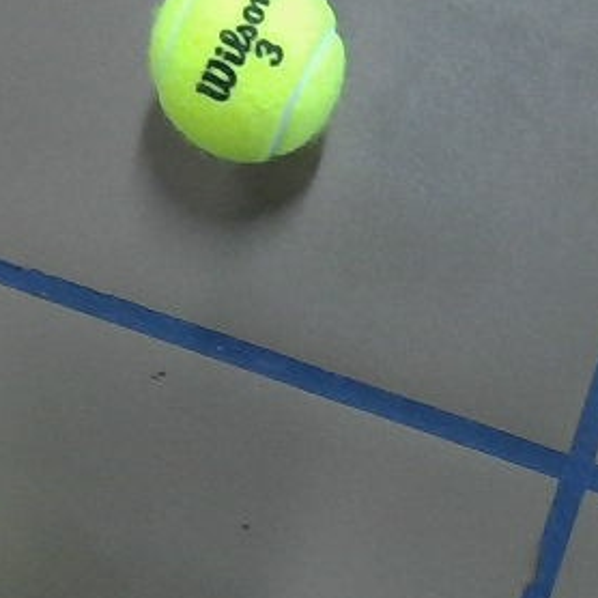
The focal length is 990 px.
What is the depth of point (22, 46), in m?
0.389
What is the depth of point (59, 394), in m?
0.375
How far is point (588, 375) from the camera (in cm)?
37.5
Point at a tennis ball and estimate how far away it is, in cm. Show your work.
Pixel: (248, 54)
Edges: (158, 88), (337, 29)
Size in pixels = √((337 - 158)² + (88 - 29)²) = 188 px
Actual size ≈ 6.4 cm
Depth = focal length × actual size / size in pixels = 990 × 6.4 / 188 = 33.7 cm
